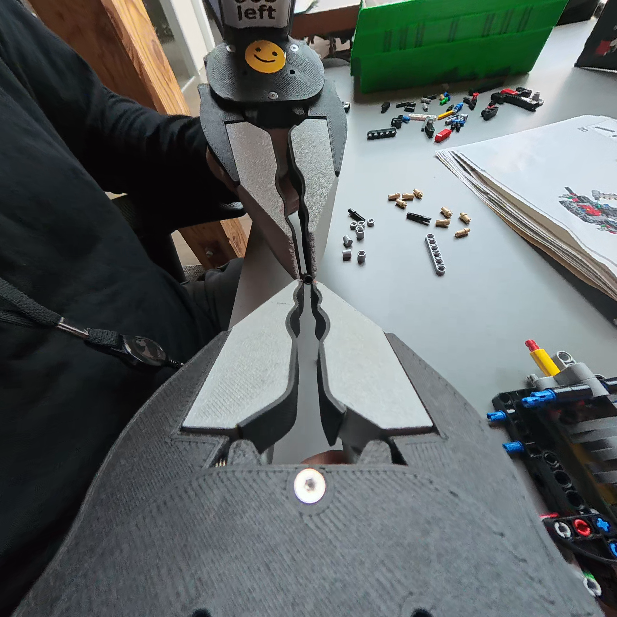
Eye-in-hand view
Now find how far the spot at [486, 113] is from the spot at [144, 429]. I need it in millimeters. Approximately 490 millimeters.
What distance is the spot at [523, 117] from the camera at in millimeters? Approximately 340 millimeters.
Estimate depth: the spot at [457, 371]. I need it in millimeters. Approximately 172 millimeters.
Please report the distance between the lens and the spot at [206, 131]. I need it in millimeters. Approximately 153 millimeters.
